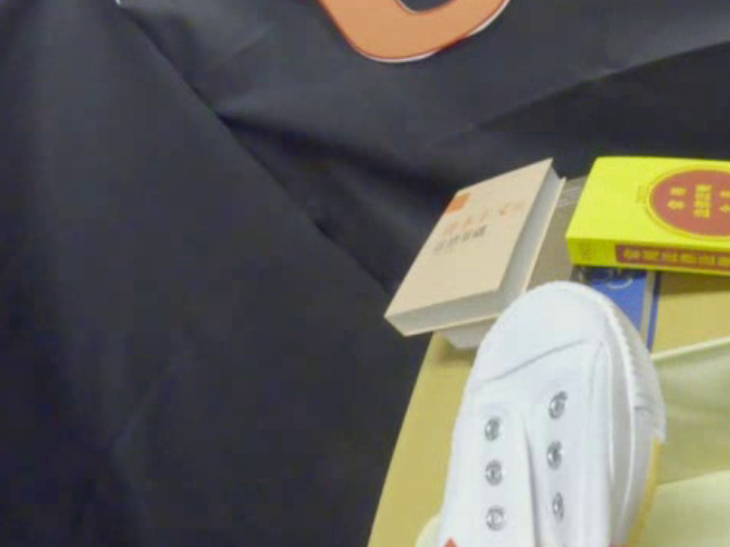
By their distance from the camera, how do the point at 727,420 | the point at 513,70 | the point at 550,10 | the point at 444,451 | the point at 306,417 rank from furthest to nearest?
the point at 306,417, the point at 513,70, the point at 550,10, the point at 444,451, the point at 727,420

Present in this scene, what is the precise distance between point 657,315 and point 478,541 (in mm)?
416

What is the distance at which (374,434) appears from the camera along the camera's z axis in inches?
35.84

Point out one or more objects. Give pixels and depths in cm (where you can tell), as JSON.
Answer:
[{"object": "beige book", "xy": [479, 250], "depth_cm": 53.9}, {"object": "white canvas shoe", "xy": [541, 436]}, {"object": "yellow book", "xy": [704, 219], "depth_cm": 39.7}]

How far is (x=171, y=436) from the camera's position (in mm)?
716

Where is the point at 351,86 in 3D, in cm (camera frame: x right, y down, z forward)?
(-5.7, -35.6, 79.5)

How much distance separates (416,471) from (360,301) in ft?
1.627

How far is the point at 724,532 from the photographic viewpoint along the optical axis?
23.4cm

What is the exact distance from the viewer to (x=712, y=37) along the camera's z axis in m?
0.497

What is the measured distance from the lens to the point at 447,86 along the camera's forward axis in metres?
0.730

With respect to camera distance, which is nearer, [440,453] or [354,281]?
[440,453]

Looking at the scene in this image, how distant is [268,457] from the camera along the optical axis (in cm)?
79.0

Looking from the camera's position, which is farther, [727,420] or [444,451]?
[444,451]

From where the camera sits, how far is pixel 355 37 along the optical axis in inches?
29.04

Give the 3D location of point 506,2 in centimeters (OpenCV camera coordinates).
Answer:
(14.0, -45.6, 60.9)

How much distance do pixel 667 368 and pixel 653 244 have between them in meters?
0.228

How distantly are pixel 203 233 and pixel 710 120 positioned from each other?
0.818 m

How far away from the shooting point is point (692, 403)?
0.761ft
